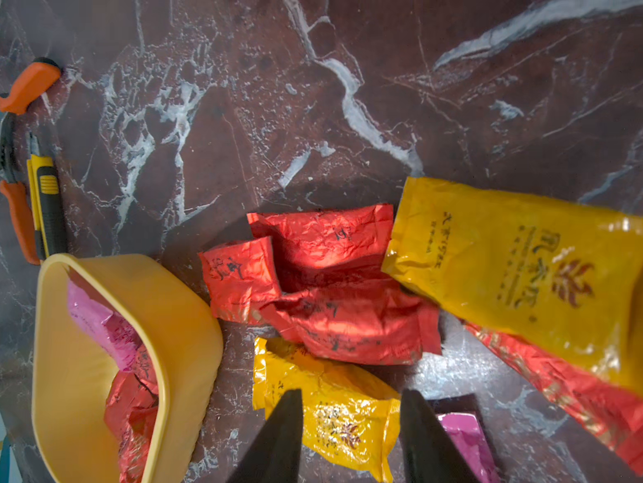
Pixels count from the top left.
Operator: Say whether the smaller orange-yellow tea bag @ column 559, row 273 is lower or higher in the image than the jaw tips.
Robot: higher
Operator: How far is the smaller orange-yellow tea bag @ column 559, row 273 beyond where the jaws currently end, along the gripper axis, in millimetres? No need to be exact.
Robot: 22
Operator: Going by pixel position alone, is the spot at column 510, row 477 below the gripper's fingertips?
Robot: yes
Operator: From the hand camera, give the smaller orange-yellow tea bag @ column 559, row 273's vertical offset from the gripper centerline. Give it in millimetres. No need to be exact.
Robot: 35 up
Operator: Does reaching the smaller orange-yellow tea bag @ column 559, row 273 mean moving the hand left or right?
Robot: right
